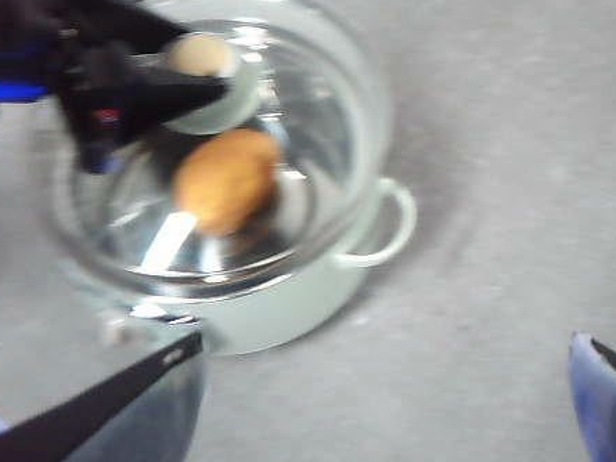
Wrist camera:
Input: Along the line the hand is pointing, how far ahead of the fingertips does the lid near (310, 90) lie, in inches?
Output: 15.1 inches
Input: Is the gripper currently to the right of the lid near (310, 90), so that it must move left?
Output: yes
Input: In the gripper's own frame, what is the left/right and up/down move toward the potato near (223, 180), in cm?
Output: left 12.4 centimeters, down 6.4 centimeters
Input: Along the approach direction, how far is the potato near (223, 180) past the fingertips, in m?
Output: 0.334 meters
